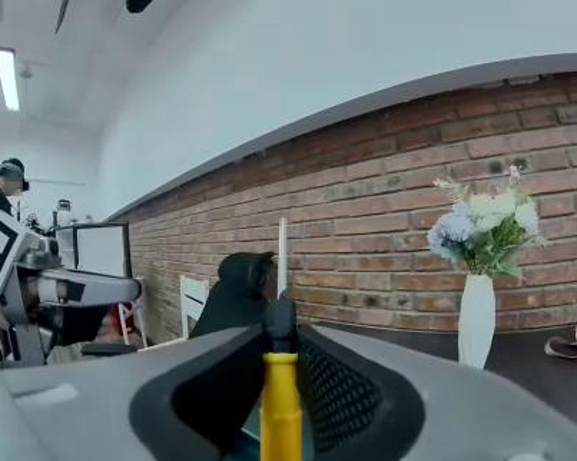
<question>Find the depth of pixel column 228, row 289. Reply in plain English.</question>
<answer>Relative to the camera, pixel column 228, row 289 sits at a depth of 842 millimeters.</answer>
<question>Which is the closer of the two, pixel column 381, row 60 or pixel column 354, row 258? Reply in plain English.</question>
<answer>Comparing how far pixel column 381, row 60 and pixel column 354, row 258 are from the camera, the nearer is pixel column 381, row 60.</answer>
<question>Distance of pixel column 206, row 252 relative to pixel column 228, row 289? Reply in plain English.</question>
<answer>The distance separating pixel column 228, row 289 and pixel column 206, row 252 is roughly 370 millimeters.</answer>
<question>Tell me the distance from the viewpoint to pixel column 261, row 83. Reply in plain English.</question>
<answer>Pixel column 261, row 83 lies at roughly 691 millimeters from the camera.</answer>
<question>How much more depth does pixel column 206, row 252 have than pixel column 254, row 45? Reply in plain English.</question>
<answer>The depth of pixel column 206, row 252 minus the depth of pixel column 254, row 45 comes out to 422 millimeters.</answer>
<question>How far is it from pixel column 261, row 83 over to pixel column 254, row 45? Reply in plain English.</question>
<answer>A straight line from pixel column 261, row 83 to pixel column 254, row 45 would be 225 millimeters long.</answer>
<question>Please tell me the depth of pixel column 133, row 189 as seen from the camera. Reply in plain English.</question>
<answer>Measured from the camera, pixel column 133, row 189 is 1535 millimeters away.</answer>
